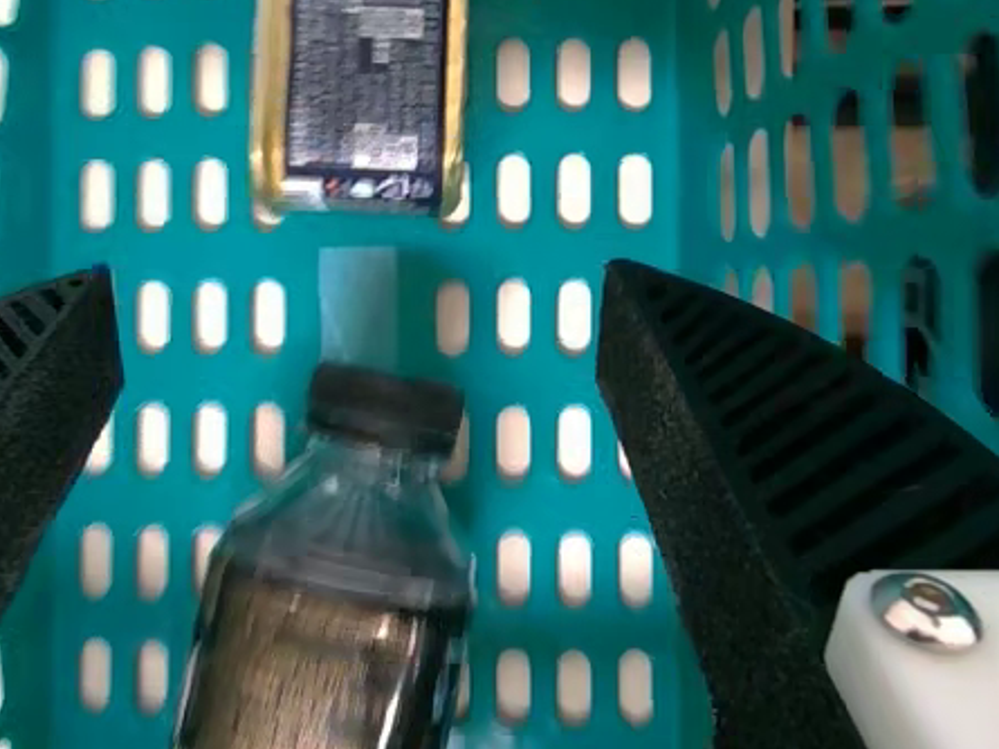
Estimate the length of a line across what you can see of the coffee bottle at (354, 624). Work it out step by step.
True size ≈ 6.2 cm
Edge pixels: (204, 594), (463, 646)
Apparent size = √((463 - 204)² + (646 - 594)²) = 264 px
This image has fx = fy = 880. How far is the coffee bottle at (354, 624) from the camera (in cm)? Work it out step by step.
Distance from the camera = focal length · true size / apparent size = 880 · 6.2 / 264 = 20.7 cm
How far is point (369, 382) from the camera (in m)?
0.218
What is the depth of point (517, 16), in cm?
25.4
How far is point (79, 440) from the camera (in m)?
0.122
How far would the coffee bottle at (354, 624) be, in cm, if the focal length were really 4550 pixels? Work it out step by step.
Distance from the camera = focal length · true size / apparent size = 4550 · 6.2 / 264 = 106.9 cm
